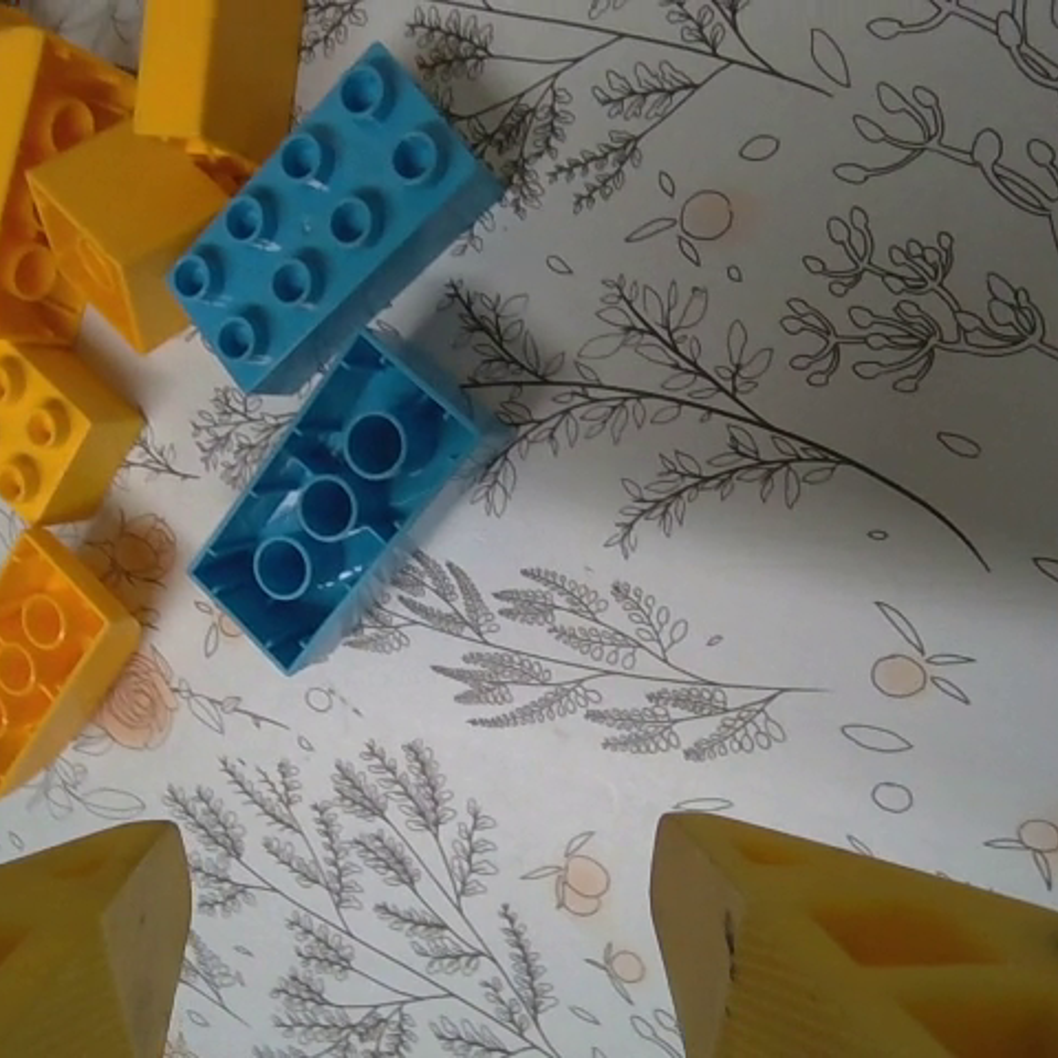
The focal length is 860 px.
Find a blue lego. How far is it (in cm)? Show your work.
Location: (371, 188)
Endpoints: (208, 340), (441, 117)
Size in pixels = √((441 - 208)² + (340 - 117)²) = 323 px
Actual size ≈ 6.0 cm
Distance from the camera = focal length · actual size / size in pixels = 860 · 6.0 / 323 = 16.0 cm
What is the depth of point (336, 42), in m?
0.178
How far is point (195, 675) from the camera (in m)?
0.211
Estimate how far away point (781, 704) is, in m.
0.161
